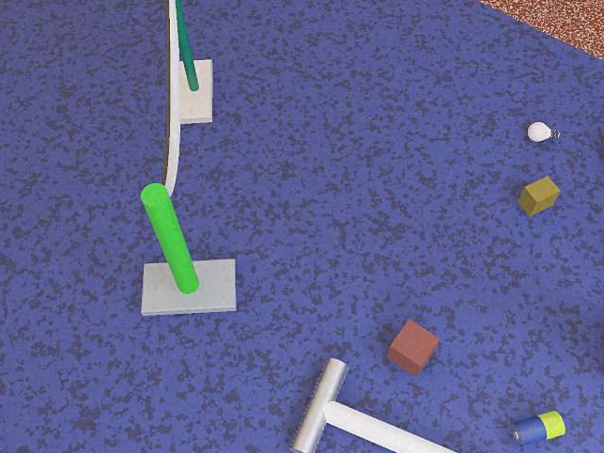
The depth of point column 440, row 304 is 85.7 centimetres.
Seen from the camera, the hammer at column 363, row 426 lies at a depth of 76.0 centimetres.
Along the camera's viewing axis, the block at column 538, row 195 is 89.0 centimetres out.
